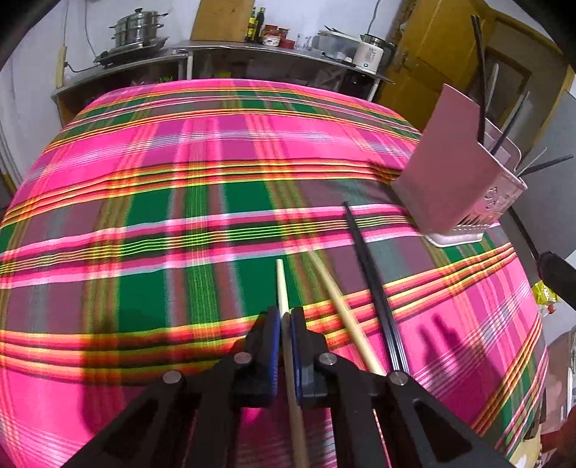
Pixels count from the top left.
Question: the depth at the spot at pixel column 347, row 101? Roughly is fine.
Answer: 45 centimeters

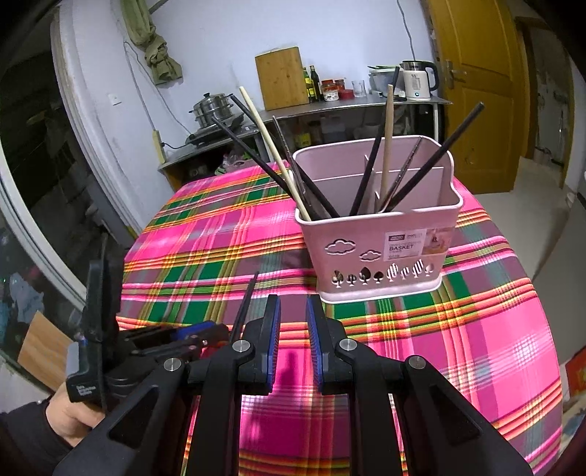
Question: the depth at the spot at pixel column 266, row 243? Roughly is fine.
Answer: 34 centimeters

